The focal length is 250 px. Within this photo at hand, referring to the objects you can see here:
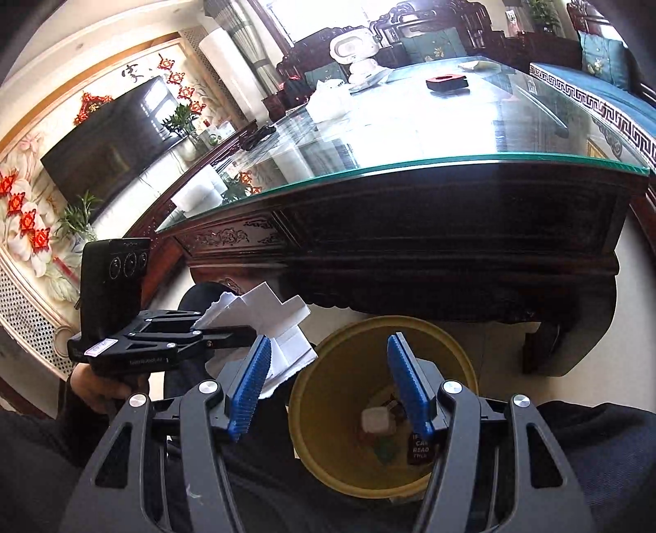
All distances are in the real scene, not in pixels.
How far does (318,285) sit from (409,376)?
366 millimetres

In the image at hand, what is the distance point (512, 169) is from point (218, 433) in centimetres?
25.8

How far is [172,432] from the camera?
2.38 inches

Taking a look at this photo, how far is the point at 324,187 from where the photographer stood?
0.268 meters

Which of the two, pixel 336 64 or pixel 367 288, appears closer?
pixel 367 288

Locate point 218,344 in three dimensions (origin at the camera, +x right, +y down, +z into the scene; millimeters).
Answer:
(-88, 56, 186)

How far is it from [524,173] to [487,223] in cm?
7.6

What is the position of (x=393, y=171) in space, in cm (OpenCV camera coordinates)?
(6.4, -9.9, 21.9)

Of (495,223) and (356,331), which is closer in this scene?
(495,223)

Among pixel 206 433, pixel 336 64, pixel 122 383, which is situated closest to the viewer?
pixel 206 433

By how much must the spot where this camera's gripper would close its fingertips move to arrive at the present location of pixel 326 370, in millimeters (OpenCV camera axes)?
(-1, 132, 297)

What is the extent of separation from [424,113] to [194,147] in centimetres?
256.5

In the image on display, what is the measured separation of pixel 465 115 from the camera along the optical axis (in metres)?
0.240

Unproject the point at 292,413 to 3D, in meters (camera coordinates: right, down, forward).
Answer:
(-0.055, 0.220, 0.356)

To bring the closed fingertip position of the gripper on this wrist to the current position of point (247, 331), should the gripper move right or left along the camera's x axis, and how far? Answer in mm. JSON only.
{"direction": "left", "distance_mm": 69}

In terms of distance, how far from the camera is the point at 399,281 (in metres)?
0.355

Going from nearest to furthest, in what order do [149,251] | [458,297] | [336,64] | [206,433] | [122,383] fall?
1. [206,433]
2. [122,383]
3. [149,251]
4. [458,297]
5. [336,64]

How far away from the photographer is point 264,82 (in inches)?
84.21

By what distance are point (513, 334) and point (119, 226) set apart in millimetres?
2549

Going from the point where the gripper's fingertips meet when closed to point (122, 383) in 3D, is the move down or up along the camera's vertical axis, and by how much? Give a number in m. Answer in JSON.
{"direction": "down", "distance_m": 0.066}

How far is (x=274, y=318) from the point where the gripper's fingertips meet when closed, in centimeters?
10.0

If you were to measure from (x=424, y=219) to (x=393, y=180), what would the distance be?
0.062 m

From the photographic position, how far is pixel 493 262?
0.844 ft

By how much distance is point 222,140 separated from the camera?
2.075 metres

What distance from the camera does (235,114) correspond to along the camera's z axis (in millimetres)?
2387

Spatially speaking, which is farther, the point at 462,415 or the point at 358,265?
the point at 358,265

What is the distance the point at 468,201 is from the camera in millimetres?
213
